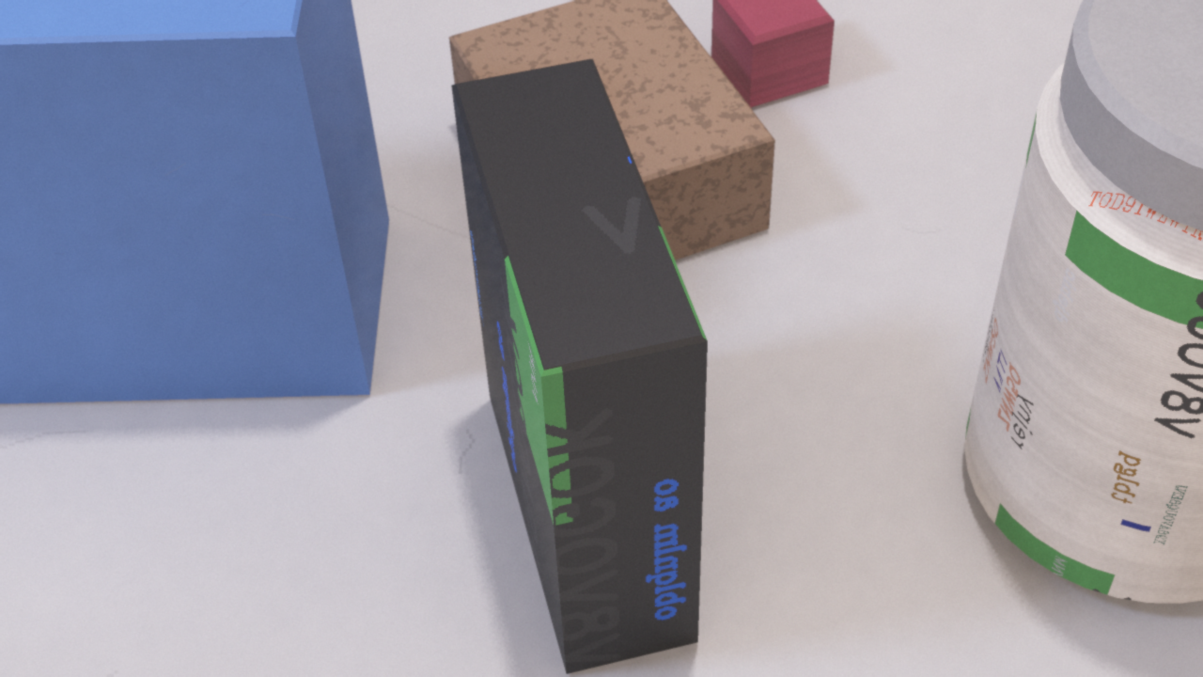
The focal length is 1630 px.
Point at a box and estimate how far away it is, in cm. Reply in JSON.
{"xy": [586, 360], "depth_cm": 24.1}
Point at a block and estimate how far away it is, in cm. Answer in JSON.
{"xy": [772, 46], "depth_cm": 39.7}
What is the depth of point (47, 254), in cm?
31.8
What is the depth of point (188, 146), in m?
0.298
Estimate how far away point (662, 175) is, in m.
0.354
